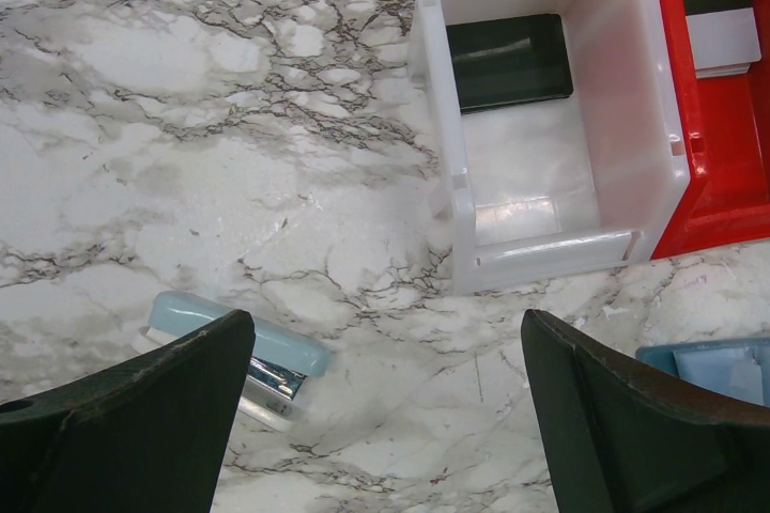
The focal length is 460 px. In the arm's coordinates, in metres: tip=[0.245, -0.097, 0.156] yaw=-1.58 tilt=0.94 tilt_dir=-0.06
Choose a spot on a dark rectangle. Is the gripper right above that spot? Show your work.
Dark rectangle: pixel (509, 52)
Where the gripper would land: (381, 306)
Offset right in the picture ≈ 0.080 m
Offset up in the picture ≈ 0.162 m
Picture right, in the arm's axes = (cos(yaw), sin(yaw)) = (cos(-1.58), sin(-1.58)) = (-0.009, -1.000)
Picture up, in the arm's axes = (-sin(yaw), cos(yaw)) = (1.000, -0.009)
Move = offset right × picture right + offset up × picture up = 0.080 × (-0.009, -1.000) + 0.162 × (1.000, -0.009) = (0.161, -0.081) m
Target = tip + move = (0.245, -0.097) + (0.161, -0.081) = (0.406, -0.178) m
Distance to move = √(0.161² + (-0.081)²) = 0.180 m
Lined up (within 0.02 m)? 0.180 ≥ 0.02, so no
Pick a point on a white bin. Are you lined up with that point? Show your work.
White bin: pixel (566, 176)
Where the gripper would land: (381, 306)
Offset right in the picture ≈ 0.119 m
Offset up in the picture ≈ 0.085 m
Picture right, in the arm's axes = (cos(yaw), sin(yaw)) = (cos(-1.58), sin(-1.58)) = (-0.009, -1.000)
Picture up, in the arm's axes = (-sin(yaw), cos(yaw)) = (1.000, -0.009)
Move = offset right × picture right + offset up × picture up = 0.119 × (-0.009, -1.000) + 0.085 × (1.000, -0.009) = (0.084, -0.120) m
Target = tip + move = (0.245, -0.097) + (0.084, -0.120) = (0.329, -0.217) m
Distance to move = √(0.084² + (-0.120)²) = 0.146 m
Lined up (within 0.02 m)? 0.146 ≥ 0.02, so no
